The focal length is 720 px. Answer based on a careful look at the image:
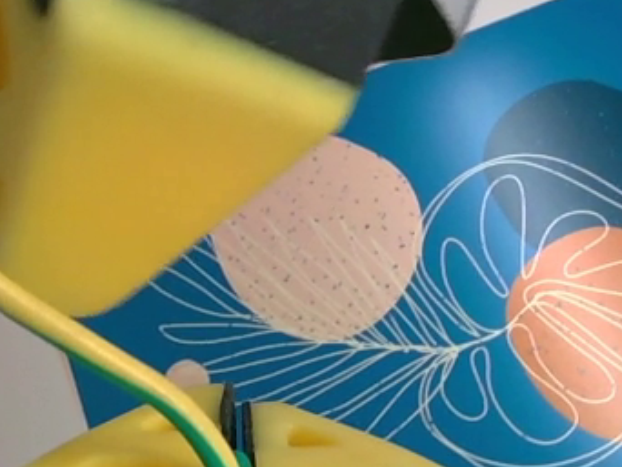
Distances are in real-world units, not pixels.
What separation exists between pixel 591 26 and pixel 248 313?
0.37m

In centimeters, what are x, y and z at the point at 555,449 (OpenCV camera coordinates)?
(17.7, 15.7, 55.7)

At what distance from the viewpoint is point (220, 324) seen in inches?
22.75

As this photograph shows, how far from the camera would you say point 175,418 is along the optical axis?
71 mm

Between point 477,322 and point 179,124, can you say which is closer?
point 179,124

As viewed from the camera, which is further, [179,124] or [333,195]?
[333,195]

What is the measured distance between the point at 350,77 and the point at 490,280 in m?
0.53

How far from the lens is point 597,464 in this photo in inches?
21.82

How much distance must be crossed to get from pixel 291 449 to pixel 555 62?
588 mm

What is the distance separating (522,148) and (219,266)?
263 millimetres

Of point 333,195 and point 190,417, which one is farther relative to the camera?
point 333,195

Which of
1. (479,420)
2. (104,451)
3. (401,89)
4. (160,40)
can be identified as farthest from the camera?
(401,89)

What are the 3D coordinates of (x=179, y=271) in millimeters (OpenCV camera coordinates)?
(-109, 31, 585)

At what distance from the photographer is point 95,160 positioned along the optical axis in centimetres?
5.8

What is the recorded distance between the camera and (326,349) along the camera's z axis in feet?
1.88

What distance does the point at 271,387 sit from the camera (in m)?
0.57

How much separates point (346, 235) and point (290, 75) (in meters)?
0.52

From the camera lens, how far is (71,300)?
74 millimetres

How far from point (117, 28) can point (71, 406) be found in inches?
22.38

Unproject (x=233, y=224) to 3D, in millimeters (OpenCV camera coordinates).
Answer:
(-65, -8, 590)

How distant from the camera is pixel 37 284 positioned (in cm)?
6.9

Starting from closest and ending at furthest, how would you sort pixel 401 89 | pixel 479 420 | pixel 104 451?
pixel 104 451 → pixel 479 420 → pixel 401 89

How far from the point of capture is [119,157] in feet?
0.19
